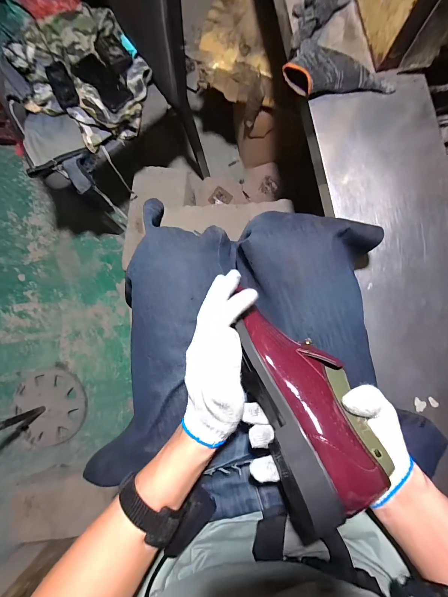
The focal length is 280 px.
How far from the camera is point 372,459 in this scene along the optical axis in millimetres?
261

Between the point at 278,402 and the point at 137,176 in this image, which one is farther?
the point at 137,176

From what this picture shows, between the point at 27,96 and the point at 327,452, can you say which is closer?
the point at 327,452

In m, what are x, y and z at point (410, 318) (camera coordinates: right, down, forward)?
(0.306, 0.033, 0.463)

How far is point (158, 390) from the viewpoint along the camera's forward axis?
0.363m

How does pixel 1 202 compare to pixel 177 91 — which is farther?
pixel 1 202

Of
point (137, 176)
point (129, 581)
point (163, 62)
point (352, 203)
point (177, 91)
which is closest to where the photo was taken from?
point (129, 581)

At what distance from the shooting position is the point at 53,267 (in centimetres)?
122.3

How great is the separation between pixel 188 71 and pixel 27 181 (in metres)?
0.852

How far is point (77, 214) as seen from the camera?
1176mm

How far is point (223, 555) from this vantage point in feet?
1.049

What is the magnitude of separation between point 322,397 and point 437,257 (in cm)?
35.5

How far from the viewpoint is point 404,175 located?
481 millimetres

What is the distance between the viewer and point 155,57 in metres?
0.710

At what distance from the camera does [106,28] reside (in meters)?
0.791

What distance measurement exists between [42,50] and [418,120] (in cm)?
90.8

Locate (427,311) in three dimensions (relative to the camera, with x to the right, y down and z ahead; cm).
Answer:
(33.2, 2.2, 46.2)

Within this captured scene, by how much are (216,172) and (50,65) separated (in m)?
0.632

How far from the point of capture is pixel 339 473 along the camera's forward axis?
25.0 cm

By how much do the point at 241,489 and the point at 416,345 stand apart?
35.1cm

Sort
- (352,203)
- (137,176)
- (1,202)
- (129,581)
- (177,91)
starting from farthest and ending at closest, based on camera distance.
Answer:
(1,202), (137,176), (177,91), (352,203), (129,581)

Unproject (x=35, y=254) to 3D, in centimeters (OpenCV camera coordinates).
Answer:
(-82.2, -19.1, 123.6)

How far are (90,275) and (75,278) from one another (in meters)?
0.062
